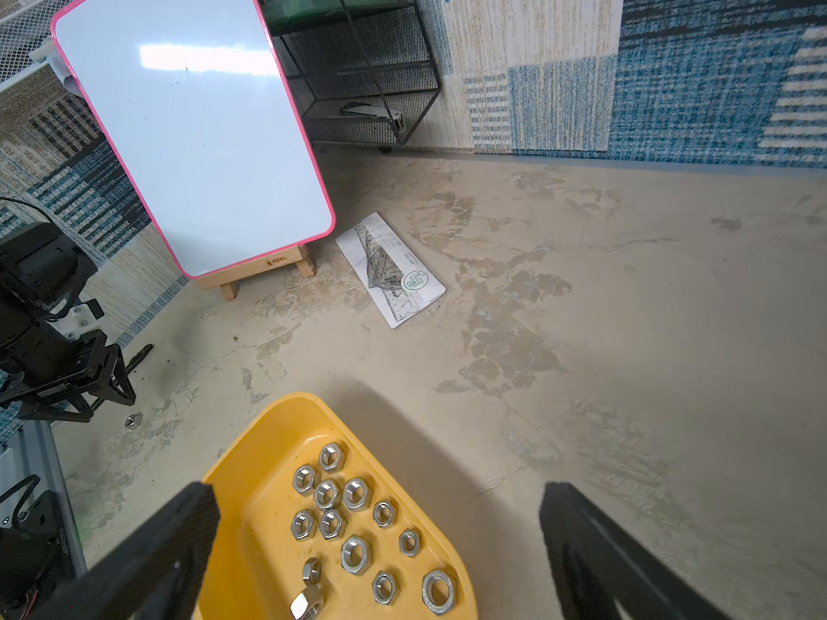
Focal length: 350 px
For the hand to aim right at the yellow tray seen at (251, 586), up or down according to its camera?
down
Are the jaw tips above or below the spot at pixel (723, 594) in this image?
above
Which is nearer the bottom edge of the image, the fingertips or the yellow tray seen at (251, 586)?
the yellow tray seen at (251, 586)
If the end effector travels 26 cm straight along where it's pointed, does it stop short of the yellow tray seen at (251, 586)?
no
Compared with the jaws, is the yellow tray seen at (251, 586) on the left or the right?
left
